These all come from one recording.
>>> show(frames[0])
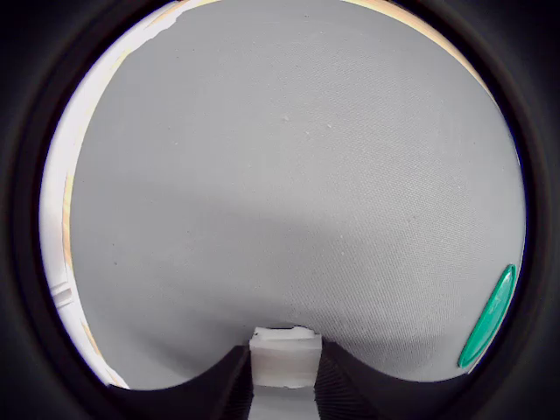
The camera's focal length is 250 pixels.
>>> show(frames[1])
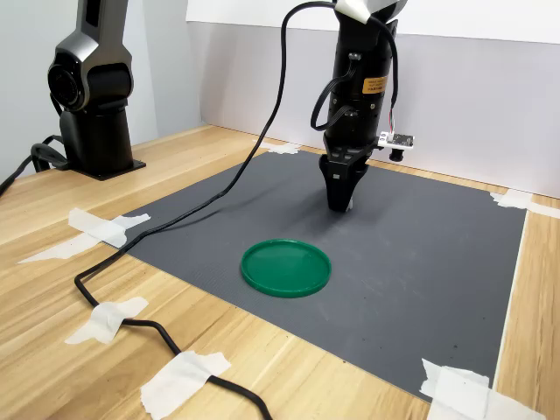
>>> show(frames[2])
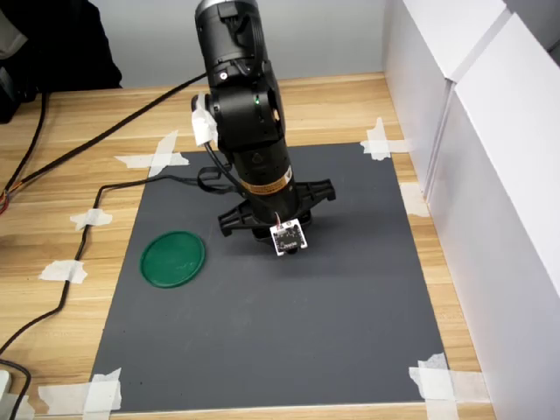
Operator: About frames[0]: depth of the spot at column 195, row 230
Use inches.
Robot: 3.2 inches
